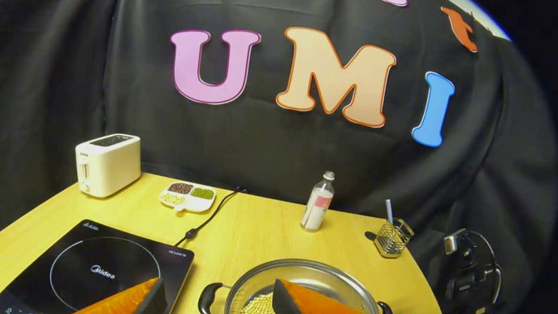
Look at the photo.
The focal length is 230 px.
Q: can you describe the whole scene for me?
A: it's a light wooden table set up like a small kitchen, with some cooking gear, a bottle, a divided dish of small bits and a wire basket on it. behind it hangs a black cloth with big colourful letters stuck on, and a headset sits off to the right.
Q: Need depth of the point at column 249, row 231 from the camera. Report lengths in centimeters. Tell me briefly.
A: Estimated at 53.9cm.
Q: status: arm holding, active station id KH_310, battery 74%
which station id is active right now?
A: KH_310
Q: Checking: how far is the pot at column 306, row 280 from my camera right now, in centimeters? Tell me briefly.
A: Approximately 35.5cm.
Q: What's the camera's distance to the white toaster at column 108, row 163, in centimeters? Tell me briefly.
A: I'd say 49.1cm.
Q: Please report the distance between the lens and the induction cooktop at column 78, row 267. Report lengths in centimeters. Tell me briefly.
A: Depth: 20.7cm.
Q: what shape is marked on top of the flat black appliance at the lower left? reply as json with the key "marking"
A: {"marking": "circle"}
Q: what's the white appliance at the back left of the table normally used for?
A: toasting bread
